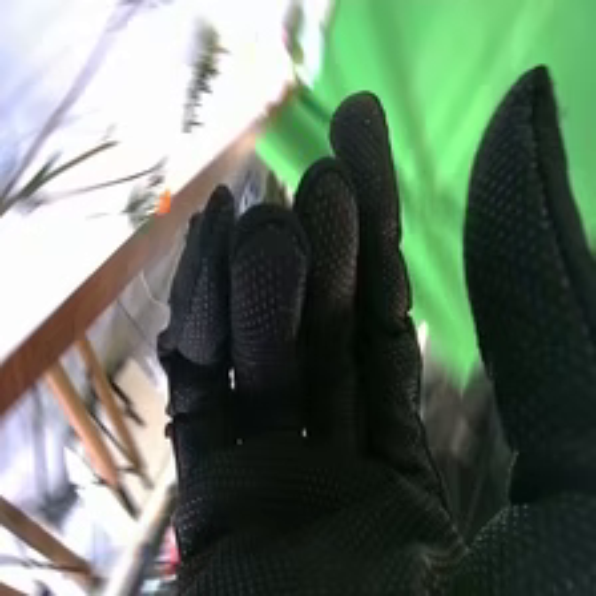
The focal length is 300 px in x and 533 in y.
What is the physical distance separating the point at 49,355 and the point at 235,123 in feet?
0.536

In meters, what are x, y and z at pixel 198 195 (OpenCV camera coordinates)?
(-0.083, -0.046, 0.244)

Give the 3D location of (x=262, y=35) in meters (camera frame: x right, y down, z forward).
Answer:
(-0.032, -0.121, 0.248)

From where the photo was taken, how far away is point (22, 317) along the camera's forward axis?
137 mm

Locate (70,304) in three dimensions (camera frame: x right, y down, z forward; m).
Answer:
(-0.124, 0.003, 0.160)

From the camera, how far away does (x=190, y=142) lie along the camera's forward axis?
0.207 m

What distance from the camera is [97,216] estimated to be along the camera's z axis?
15.7cm

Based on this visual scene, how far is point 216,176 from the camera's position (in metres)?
0.262

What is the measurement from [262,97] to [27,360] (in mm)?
214

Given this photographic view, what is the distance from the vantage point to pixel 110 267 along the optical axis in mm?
178

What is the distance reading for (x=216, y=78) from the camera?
0.210 m

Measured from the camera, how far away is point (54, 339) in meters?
0.158

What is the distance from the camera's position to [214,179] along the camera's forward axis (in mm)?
261

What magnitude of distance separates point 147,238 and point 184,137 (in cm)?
4.6

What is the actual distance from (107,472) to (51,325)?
0.578m

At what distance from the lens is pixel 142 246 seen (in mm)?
199
